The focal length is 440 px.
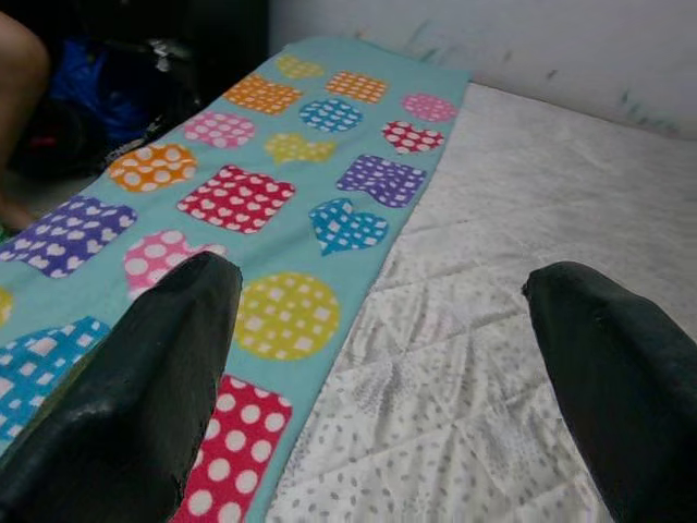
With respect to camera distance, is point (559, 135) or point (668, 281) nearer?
point (668, 281)

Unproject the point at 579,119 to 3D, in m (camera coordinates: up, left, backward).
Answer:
(0.359, -0.594, -1.138)

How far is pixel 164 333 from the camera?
66 mm

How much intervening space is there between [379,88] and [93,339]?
842 mm

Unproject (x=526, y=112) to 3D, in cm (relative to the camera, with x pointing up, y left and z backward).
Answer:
(36.8, -44.8, -111.6)

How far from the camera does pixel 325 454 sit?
44.3cm

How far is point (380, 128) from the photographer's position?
0.937 metres

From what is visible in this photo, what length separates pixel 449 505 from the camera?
1.395ft

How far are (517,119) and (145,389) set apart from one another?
1.169 metres

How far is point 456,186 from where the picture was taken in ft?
2.713

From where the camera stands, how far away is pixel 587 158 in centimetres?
98.6

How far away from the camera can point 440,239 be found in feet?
2.327

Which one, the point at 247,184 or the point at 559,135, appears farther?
the point at 559,135

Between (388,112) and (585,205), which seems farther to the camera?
(388,112)

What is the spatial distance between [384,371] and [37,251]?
0.458 metres

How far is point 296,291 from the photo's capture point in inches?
23.01

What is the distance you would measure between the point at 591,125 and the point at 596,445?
49.00 inches

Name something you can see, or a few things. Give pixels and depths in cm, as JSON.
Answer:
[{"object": "blanket", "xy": [328, 184], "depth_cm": 76.3}]
